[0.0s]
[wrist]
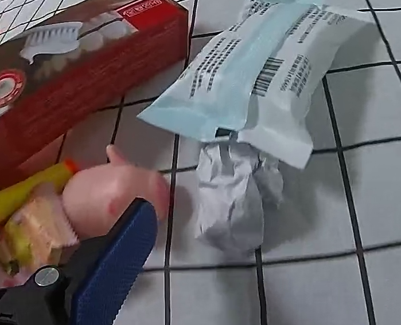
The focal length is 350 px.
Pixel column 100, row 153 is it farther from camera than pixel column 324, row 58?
Yes.
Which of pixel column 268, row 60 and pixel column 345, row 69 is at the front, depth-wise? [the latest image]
Pixel column 268, row 60.
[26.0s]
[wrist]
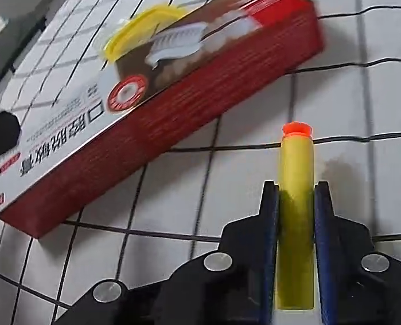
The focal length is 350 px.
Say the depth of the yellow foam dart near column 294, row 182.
Approx. 116 mm.
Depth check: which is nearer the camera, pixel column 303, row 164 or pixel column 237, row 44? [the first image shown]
Pixel column 303, row 164.
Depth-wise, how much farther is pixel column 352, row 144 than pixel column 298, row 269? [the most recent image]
Approx. 40 mm.
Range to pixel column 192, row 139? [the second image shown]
Approx. 185 mm.
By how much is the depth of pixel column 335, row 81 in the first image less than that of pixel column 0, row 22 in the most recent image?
1493 mm.
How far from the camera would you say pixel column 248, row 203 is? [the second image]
Approx. 152 mm.
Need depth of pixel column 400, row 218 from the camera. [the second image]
Approx. 119 mm.
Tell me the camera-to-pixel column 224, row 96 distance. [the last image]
Approx. 175 mm.
